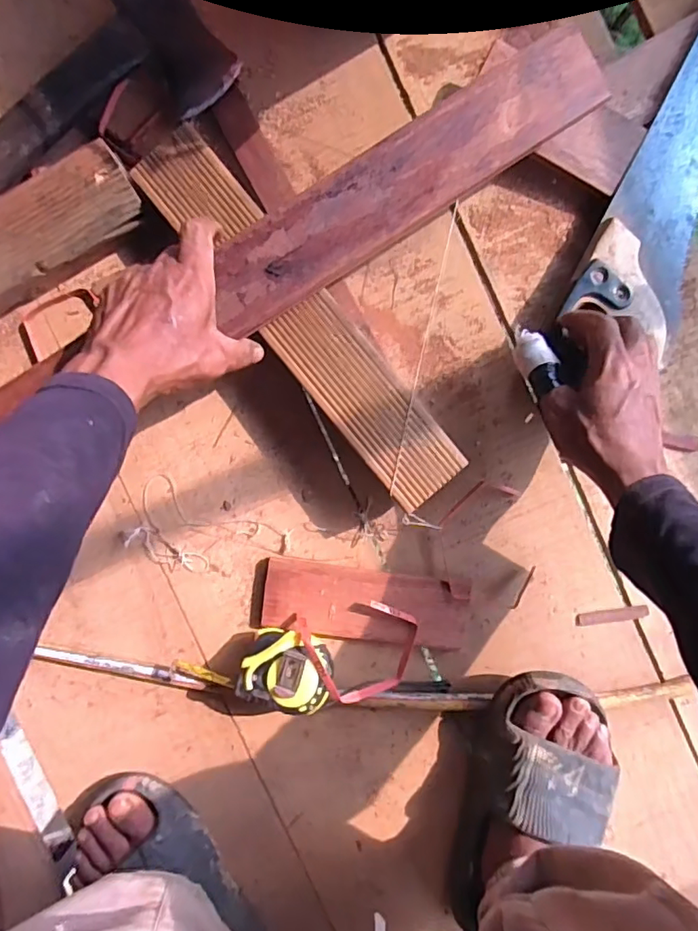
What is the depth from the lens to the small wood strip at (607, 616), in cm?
50.5
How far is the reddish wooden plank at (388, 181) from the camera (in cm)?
41.6
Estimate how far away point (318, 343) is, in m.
0.441
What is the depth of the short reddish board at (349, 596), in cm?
50.1
